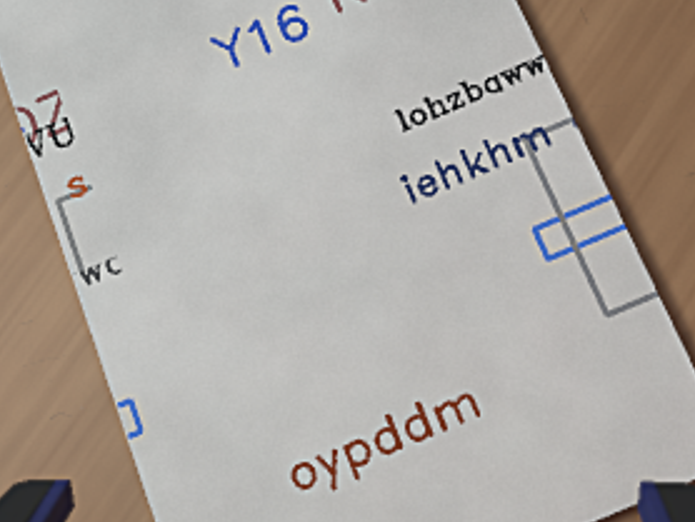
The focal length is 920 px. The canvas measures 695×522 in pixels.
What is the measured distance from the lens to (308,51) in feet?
1.016

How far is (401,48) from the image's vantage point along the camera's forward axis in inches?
12.01

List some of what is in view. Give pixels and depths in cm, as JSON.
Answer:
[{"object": "book", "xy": [338, 238], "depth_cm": 29.5}]

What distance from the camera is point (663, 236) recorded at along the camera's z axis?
11.47 inches

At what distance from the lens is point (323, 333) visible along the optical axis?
29.0 cm

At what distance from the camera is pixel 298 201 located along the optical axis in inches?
11.81

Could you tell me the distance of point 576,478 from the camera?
0.886ft

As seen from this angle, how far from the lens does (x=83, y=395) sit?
309 mm
